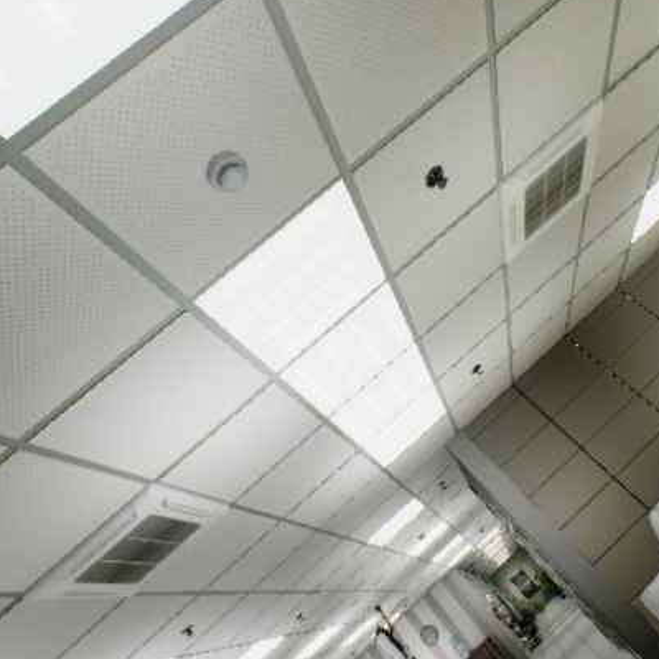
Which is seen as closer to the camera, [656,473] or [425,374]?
[425,374]

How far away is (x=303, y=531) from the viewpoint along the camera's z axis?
5.68m

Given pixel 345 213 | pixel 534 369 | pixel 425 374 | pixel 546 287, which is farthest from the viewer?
pixel 534 369

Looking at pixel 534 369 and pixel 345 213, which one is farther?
pixel 534 369

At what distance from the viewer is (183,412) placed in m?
3.13

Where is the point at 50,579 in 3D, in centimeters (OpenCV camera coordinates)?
(-169, 154, 338)

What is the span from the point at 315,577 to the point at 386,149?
20.4ft

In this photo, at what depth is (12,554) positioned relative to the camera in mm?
3060

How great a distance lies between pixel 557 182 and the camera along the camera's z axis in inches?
153

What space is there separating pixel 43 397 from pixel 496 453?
550cm

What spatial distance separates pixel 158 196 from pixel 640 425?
6242mm

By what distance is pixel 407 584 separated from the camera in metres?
12.8

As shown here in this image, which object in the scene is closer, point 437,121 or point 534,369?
point 437,121

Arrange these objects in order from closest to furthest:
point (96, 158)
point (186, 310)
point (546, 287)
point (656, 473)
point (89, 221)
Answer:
1. point (96, 158)
2. point (89, 221)
3. point (186, 310)
4. point (546, 287)
5. point (656, 473)

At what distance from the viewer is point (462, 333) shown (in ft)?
15.7

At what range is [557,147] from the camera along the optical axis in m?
3.59

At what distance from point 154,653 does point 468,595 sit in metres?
13.7

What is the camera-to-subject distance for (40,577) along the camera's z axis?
338cm

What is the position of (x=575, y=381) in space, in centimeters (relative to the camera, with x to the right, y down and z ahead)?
(326, 68, 662)

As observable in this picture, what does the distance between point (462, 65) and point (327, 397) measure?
7.95ft

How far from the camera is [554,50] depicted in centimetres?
297

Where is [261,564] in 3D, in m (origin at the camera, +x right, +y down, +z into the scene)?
(-0.69, 2.46, 5.54)

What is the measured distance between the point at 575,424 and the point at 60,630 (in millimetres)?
5711
